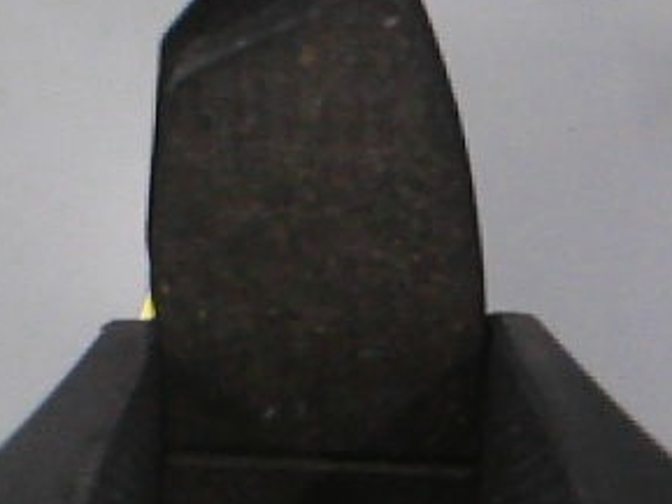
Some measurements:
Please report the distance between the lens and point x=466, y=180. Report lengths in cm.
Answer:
Roughly 12.7 cm from the viewpoint.
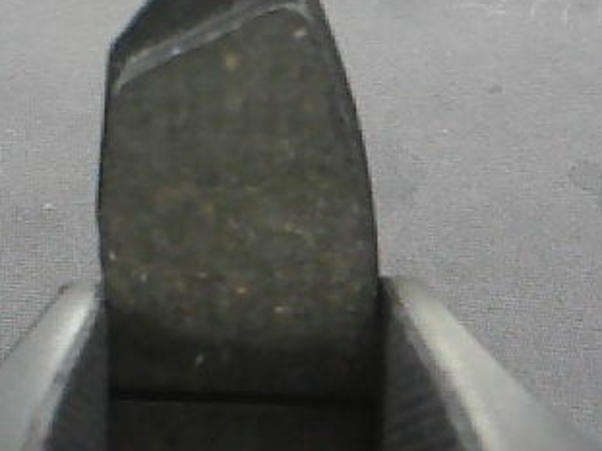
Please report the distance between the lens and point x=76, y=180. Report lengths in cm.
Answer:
Roughly 49.0 cm from the viewpoint.
